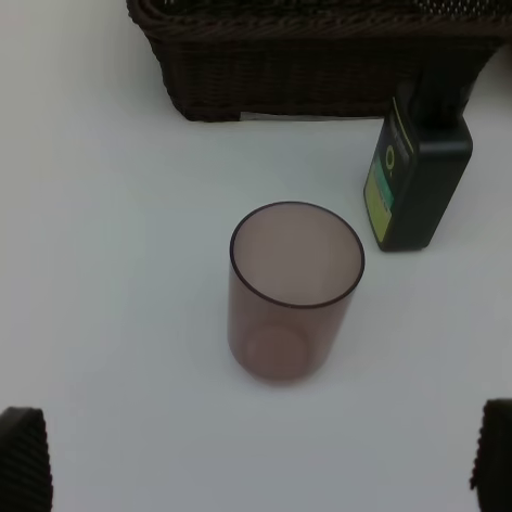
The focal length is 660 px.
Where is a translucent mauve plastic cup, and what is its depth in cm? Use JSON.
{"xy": [297, 255], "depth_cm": 38.5}
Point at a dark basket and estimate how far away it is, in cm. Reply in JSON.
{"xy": [234, 56], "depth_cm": 49.1}
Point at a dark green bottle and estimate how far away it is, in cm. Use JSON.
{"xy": [423, 152], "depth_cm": 39.2}
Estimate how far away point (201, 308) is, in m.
0.436
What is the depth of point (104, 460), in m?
0.366
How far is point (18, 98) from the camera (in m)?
0.561
